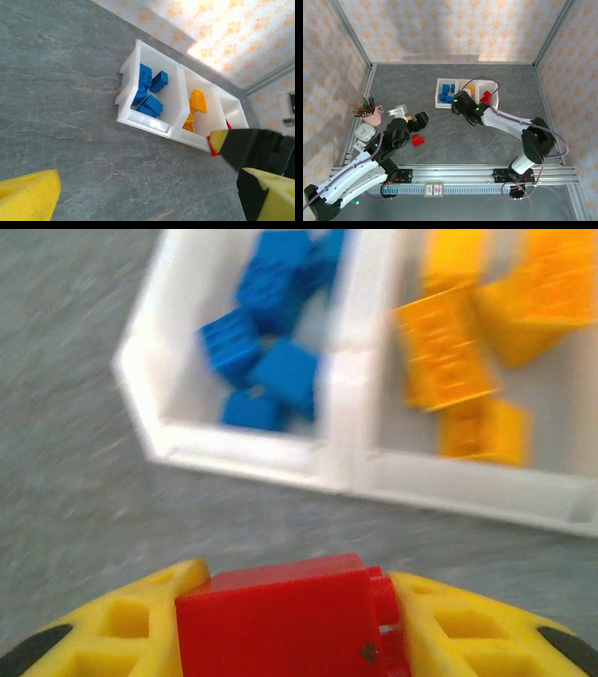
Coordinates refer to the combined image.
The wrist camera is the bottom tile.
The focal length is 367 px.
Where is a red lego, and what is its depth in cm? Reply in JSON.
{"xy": [280, 621], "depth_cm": 6.6}
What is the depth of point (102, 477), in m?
0.265
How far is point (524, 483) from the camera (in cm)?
15.5
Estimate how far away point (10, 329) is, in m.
0.336
